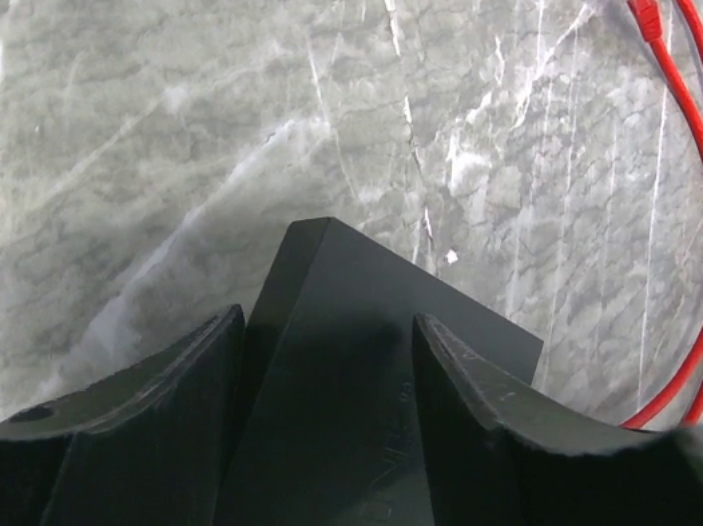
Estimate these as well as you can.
Prompt: Where along the depth axis is the switch located at (364, 379), counting from the camera? Tell me briefly.
Response: 150 mm.

Prompt: Work out how far the spot at pixel (205, 187) is from the camera's viewpoint. Answer in a sentence.
Response: The camera is 149 mm from the spot at pixel (205, 187).

Prompt: Estimate the true distance between the spot at pixel (120, 188) and the switch located at (364, 379). Tell me briefly.
Response: ~84 mm

Prompt: I'd like the distance from the camera to the spot at pixel (120, 188). Tell me briefly.
Response: Estimated at 137 mm.

Prompt: what depth is the spot at pixel (702, 20) at
Tell me briefly.
Response: About 306 mm from the camera.

Prompt: How far from the camera would you say the spot at pixel (210, 254) is? Tell me briefly.
Response: Close to 150 mm.

Prompt: Estimate the camera's range to the spot at pixel (58, 176). Tell me briefly.
Response: About 129 mm.

Prompt: Out of the spot at pixel (134, 207) and the spot at pixel (560, 107), which is closer in? Tell me briefly.
Response: Looks like the spot at pixel (134, 207).

